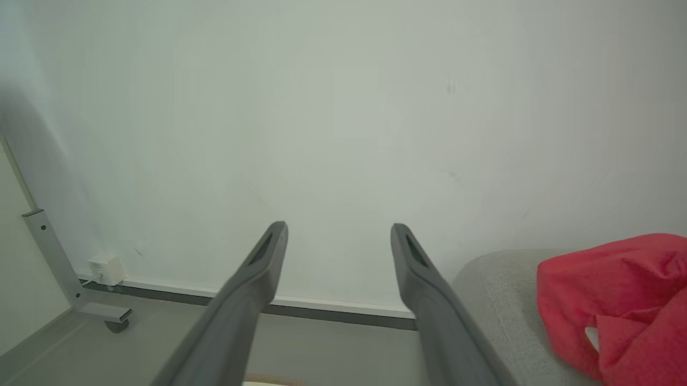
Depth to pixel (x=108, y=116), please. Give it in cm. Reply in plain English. Seen from the camera, pixel (x=108, y=116) lies at a depth of 63.5 centimetres.
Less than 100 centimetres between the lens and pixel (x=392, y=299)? yes
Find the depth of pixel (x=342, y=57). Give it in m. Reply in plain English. From the viewpoint of this photo, pixel (x=342, y=57) is 0.483 metres away.
